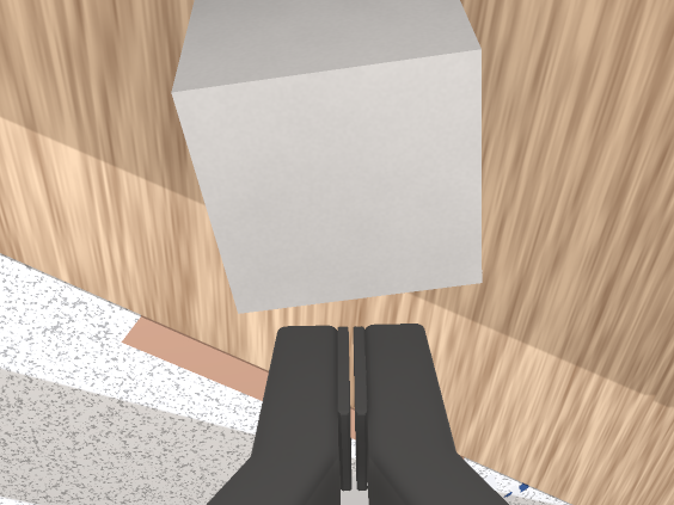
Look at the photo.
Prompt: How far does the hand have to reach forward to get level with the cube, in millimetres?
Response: around 22 millimetres

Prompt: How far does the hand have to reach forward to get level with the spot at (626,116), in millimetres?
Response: around 69 millimetres

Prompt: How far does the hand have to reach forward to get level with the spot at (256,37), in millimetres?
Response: around 36 millimetres

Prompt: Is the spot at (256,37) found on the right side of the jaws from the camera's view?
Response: no

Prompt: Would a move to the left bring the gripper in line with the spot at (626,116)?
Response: no

